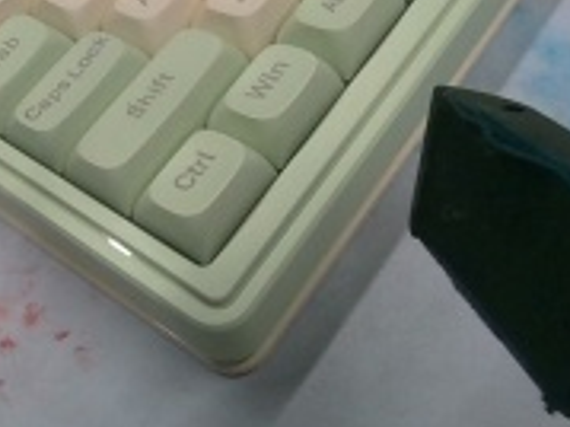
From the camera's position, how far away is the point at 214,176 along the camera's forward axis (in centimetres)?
12.4

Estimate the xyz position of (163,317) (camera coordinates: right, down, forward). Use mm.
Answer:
(-23, 19, 128)

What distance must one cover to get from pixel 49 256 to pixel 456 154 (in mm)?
94

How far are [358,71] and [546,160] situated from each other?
6.0cm

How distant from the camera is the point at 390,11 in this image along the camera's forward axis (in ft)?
0.471

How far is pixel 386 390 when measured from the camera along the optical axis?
131 millimetres

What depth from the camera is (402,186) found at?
0.150 m

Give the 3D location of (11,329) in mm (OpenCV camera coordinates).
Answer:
(-60, 26, 144)

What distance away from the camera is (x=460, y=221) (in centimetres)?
10.1

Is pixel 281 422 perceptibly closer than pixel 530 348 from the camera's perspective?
No

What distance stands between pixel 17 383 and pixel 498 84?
12.1 centimetres

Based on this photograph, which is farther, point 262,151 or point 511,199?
point 262,151

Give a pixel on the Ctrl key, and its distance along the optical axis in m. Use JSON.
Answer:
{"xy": [202, 186], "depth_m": 0.123}

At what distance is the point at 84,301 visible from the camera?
14.6cm

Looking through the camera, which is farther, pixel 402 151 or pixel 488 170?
pixel 402 151

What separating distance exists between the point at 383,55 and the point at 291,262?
0.150 feet

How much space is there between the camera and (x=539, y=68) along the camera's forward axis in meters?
0.161

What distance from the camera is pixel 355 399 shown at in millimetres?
131
